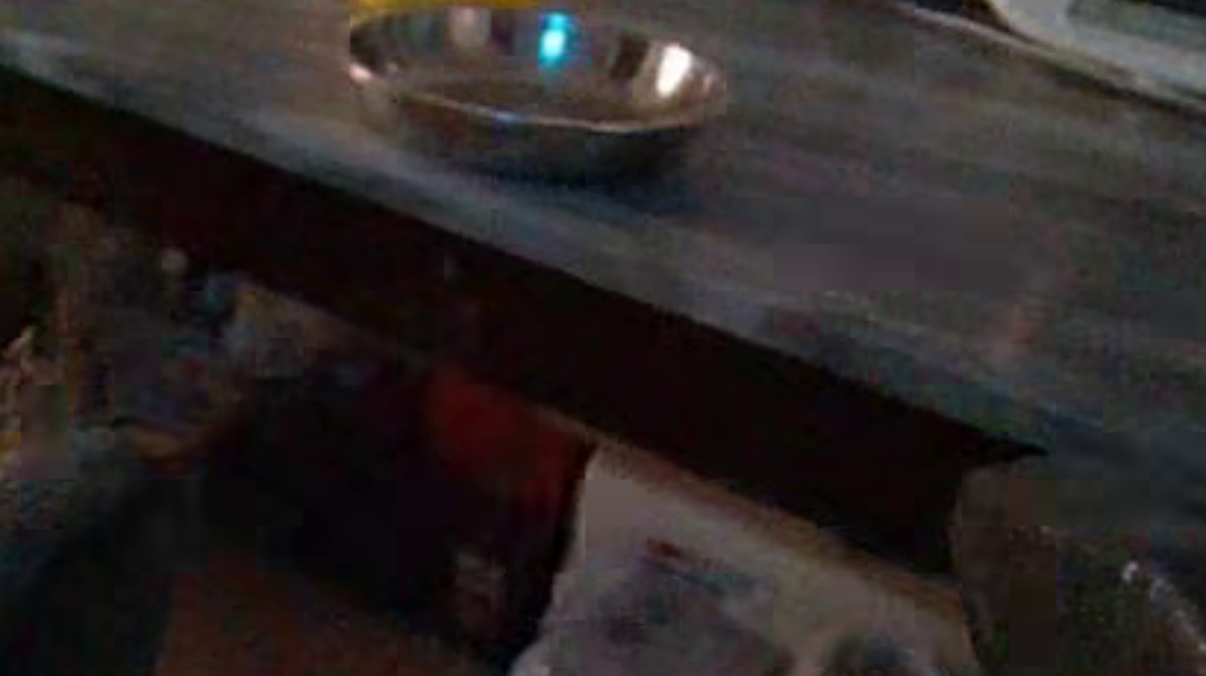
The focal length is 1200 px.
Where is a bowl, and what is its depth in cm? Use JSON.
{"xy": [560, 95], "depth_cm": 50.2}
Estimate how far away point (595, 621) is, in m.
0.890
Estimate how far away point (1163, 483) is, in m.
0.326
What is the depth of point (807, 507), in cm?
40.5
